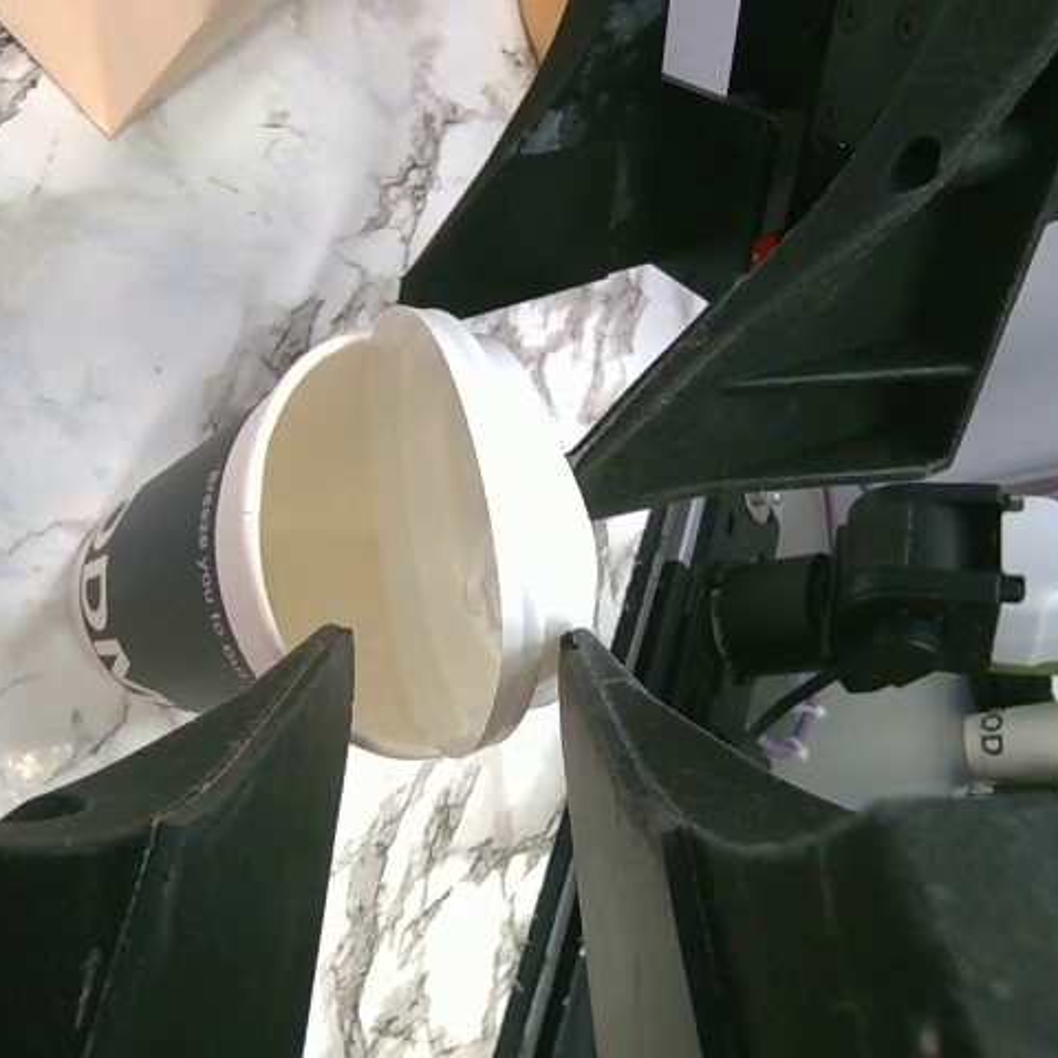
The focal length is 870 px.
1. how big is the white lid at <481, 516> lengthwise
It's about 7.2 cm long.
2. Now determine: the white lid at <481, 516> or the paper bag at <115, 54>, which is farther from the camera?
That would be the paper bag.
